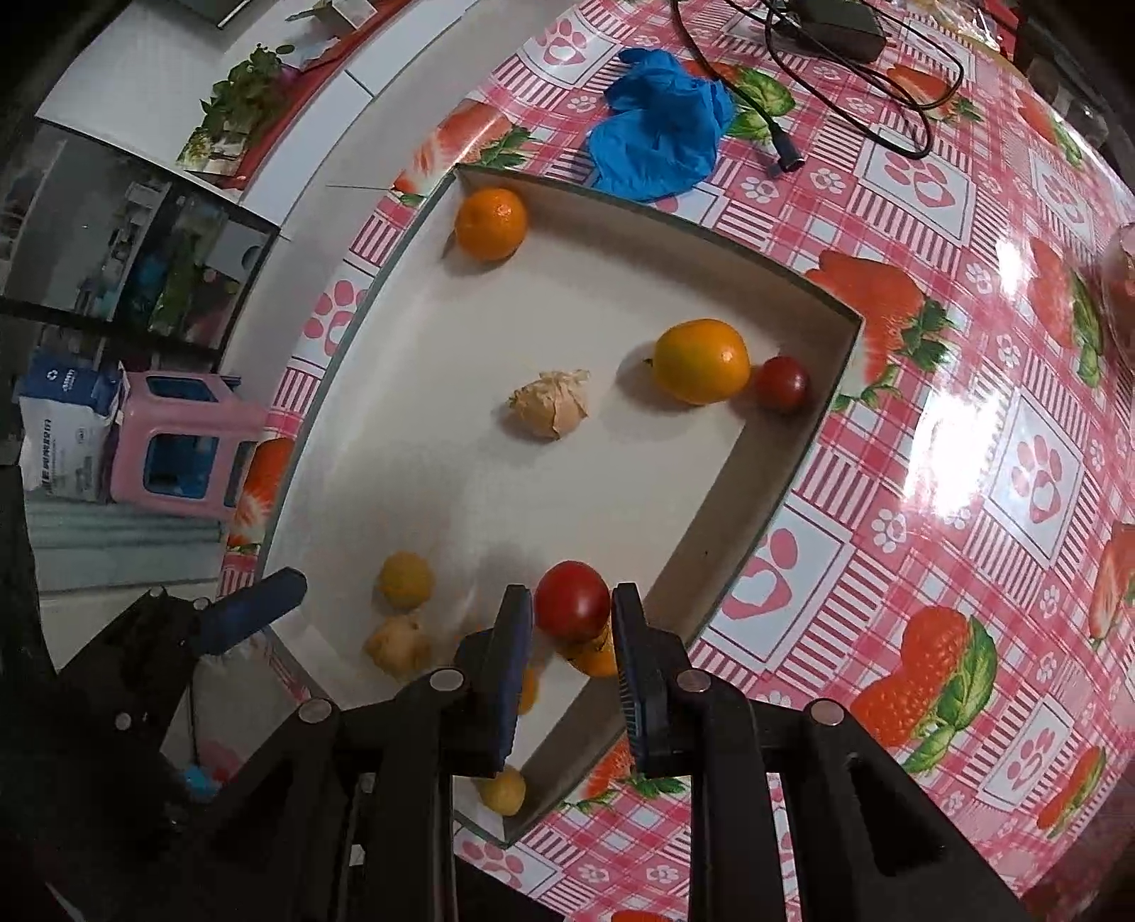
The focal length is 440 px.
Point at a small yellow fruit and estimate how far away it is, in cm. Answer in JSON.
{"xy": [403, 577], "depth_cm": 20.7}
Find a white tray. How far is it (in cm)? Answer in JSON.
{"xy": [664, 494], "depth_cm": 19.1}
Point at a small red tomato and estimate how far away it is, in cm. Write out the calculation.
Position in the image: (573, 596)
Edge pixels: (572, 561), (572, 642)
Size in pixels = 642 - 561 = 81 px
Physical size ≈ 2.8 cm
Distance from the camera = focal length * physical size / size in pixels = 440 * 2.8 / 81 = 15.2 cm
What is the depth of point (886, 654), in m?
0.15
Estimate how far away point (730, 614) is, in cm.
17.3
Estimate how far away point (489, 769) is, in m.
0.07
